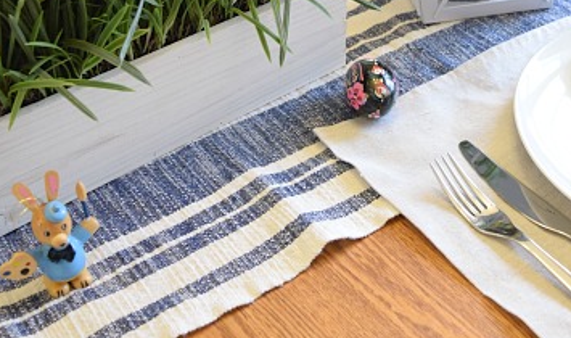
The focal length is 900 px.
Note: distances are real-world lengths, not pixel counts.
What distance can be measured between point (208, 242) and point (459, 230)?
0.19 m

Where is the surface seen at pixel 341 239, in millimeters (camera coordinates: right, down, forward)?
(44, 54, 704)

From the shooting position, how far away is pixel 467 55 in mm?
868

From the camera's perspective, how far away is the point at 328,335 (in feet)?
2.10

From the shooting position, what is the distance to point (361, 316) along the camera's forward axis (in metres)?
0.65

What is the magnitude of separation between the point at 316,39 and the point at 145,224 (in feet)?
0.76

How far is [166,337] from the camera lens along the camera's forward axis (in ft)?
2.10

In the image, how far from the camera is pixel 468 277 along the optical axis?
26.2 inches

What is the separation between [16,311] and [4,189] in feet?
0.30

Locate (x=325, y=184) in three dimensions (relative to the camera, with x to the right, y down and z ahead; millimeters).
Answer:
(33, 12, 747)

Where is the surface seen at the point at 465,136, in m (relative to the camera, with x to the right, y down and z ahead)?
(0.16, -0.03, 0.78)

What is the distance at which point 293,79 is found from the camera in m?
0.83

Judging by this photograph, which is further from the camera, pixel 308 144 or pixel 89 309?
pixel 308 144

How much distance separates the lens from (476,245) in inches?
27.0

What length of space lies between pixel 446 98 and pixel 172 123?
246 millimetres

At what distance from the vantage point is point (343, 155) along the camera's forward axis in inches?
30.0

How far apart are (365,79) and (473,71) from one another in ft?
0.43

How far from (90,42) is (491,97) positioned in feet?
1.18

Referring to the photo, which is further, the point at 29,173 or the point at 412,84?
the point at 412,84

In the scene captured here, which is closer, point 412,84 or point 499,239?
point 499,239

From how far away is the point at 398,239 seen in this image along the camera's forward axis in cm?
71
